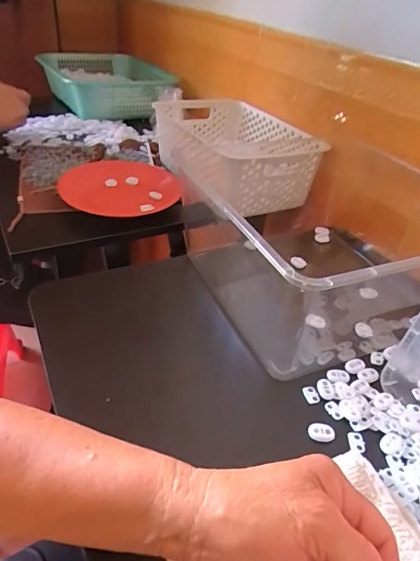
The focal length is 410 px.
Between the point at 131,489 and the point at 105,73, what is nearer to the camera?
the point at 131,489

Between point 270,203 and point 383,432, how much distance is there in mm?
419

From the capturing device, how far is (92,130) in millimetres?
950

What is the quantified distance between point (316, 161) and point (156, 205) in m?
0.279

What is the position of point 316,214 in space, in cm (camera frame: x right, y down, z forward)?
(17.9, -11.1, 68.4)

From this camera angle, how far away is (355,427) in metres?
0.369

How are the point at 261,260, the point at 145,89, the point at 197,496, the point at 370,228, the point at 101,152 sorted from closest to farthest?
the point at 197,496 → the point at 261,260 → the point at 370,228 → the point at 101,152 → the point at 145,89

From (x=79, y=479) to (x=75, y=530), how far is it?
36 mm

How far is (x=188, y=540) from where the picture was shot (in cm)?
21.6

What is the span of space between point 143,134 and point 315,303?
67.7 cm

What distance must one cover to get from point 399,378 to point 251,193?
0.362 metres

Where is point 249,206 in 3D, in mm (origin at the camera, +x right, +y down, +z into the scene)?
(64, -120, 663)

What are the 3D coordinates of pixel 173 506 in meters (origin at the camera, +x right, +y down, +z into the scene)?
(-0.019, 0.121, 0.218)

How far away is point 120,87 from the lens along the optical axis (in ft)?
3.173

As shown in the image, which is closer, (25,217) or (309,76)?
(25,217)

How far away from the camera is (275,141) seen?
79.9cm

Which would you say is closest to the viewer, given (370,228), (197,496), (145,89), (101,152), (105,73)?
(197,496)

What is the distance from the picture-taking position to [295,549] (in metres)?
0.201

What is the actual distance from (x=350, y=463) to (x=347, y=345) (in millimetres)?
138

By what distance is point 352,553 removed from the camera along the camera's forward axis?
0.200 metres

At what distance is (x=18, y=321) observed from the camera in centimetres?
86.8

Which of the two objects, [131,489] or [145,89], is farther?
[145,89]

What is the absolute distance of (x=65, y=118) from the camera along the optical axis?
97.2cm
